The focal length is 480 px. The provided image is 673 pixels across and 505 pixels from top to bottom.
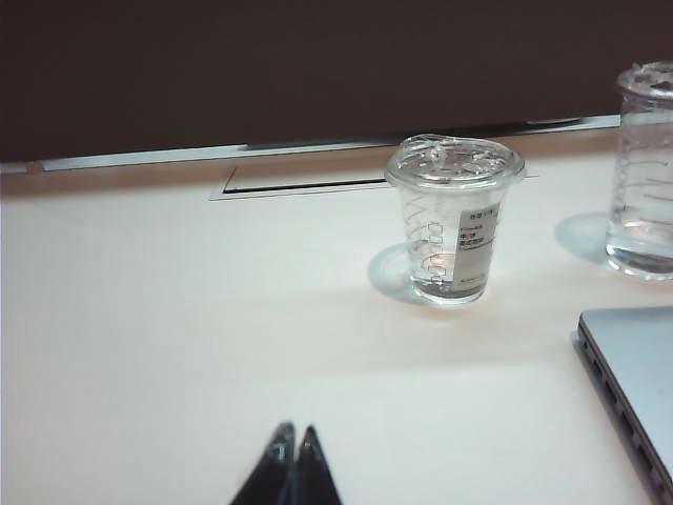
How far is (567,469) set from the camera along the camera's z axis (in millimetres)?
250

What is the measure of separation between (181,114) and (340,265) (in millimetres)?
376

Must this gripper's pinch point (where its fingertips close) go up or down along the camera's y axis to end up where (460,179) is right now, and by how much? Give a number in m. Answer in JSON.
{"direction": "up", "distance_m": 0.087}

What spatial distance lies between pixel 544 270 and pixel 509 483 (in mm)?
209

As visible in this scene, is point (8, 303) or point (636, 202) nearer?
point (636, 202)

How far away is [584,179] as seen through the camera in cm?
56.0

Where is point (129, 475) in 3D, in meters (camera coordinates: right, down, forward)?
(-0.120, 0.123, 0.267)

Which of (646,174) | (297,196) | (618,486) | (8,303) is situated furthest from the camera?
(297,196)

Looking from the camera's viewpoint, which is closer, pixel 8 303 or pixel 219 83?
pixel 8 303

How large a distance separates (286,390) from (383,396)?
0.207ft

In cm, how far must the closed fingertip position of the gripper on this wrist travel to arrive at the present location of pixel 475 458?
19.7

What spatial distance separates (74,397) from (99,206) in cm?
34.3

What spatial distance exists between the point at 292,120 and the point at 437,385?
1.552 ft

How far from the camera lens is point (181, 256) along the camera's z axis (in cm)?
47.4

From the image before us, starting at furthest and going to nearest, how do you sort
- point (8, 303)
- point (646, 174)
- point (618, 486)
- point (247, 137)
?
point (247, 137) → point (8, 303) → point (646, 174) → point (618, 486)

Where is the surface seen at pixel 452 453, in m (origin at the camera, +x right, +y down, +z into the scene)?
(0.059, 0.110, 0.263)

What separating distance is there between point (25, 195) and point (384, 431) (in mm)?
618

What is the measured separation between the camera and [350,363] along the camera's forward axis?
1.078 feet

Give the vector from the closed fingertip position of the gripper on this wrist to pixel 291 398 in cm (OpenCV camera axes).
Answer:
(-2.5, 5.5, 21.1)

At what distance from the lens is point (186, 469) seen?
0.268 meters

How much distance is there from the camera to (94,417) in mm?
305

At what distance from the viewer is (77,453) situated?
0.924ft

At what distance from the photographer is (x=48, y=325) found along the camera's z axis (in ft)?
1.285

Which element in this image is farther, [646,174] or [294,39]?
[294,39]

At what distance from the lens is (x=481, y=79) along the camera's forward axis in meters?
0.640

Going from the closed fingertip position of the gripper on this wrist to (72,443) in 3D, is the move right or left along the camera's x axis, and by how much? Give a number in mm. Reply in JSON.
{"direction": "left", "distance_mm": 155}

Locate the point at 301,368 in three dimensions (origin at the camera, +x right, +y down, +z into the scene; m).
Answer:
(-0.030, 0.079, 0.328)
